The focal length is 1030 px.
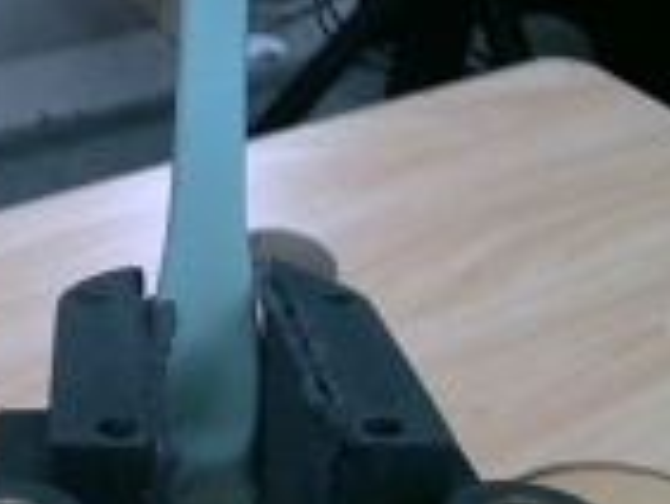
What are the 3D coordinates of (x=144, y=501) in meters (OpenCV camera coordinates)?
(-0.014, 0.019, 0.076)

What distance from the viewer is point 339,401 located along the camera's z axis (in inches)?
3.24

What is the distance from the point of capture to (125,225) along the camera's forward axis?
0.445 meters

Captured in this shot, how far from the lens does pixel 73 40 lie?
5.922 feet

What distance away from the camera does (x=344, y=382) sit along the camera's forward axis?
0.278 ft

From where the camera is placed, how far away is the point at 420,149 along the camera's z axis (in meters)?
0.526

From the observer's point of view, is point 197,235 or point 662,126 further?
point 662,126

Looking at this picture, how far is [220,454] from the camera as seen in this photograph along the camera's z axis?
95 millimetres

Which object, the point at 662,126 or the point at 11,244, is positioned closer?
the point at 11,244

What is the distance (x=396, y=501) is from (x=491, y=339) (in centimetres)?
34.7

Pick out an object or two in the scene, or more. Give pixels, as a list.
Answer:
- pale green toothbrush (201, 206)

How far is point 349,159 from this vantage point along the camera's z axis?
20.17 inches

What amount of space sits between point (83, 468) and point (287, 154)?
43.8 centimetres

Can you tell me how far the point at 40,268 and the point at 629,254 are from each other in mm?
252

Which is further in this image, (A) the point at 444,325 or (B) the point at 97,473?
(A) the point at 444,325

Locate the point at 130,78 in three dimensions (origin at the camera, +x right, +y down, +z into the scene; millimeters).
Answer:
(-346, -295, 1730)

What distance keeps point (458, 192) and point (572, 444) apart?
0.498 feet

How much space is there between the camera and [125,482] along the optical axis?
7.5 cm
